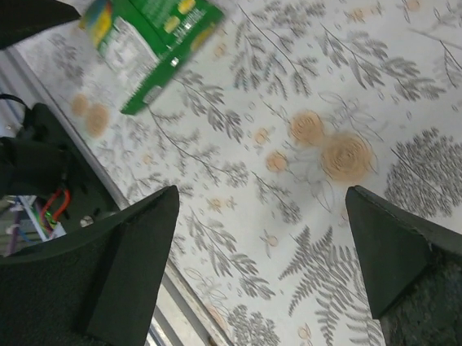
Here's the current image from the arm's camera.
(1) How far left/right must the TCP travel to sit in line with the green packet? (Unit: mm)
Solution: That's 121 mm left.
(2) how far in front of the tool tip is the green packet, along the approach
(Unit: mm)
Solution: 226 mm.
